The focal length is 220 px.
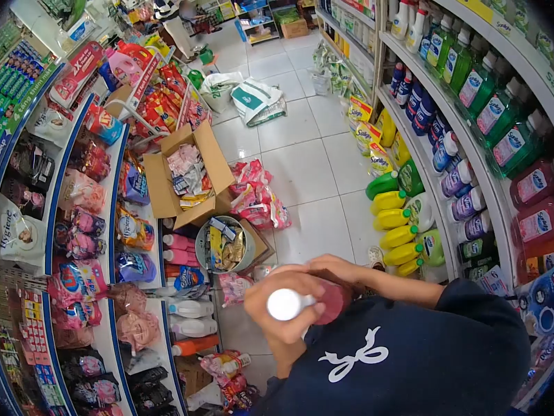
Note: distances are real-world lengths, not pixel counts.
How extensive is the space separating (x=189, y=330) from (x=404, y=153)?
166.4cm

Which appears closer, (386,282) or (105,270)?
(386,282)

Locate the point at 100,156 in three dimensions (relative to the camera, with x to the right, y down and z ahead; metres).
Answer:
(-0.881, -0.263, 0.782)

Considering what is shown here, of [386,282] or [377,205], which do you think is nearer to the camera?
[386,282]

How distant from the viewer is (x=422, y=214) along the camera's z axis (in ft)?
3.185

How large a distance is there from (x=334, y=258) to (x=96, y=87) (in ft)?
7.400

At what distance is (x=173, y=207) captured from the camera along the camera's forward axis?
101.3cm

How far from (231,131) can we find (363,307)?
1789mm

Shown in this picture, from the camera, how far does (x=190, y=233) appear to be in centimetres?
117.9

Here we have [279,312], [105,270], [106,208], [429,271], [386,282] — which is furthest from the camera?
[429,271]

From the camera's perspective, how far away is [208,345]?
1.109 meters

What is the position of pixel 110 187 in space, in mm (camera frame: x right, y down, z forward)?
(-800, -99, 797)

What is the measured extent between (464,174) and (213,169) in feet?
3.682

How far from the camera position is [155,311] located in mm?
924

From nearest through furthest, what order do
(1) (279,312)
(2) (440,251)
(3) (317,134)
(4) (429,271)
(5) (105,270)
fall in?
(1) (279,312) → (5) (105,270) → (2) (440,251) → (4) (429,271) → (3) (317,134)

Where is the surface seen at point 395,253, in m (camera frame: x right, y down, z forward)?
(0.673, 0.256, 1.062)

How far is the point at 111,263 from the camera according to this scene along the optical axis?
27.33 inches

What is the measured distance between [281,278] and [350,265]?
0.705 ft

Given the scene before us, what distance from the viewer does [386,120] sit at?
116.3 centimetres

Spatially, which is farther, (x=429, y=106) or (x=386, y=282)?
(x=429, y=106)

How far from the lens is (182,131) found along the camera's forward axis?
112.4cm

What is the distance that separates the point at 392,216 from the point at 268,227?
77.3 centimetres

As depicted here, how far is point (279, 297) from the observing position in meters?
0.194
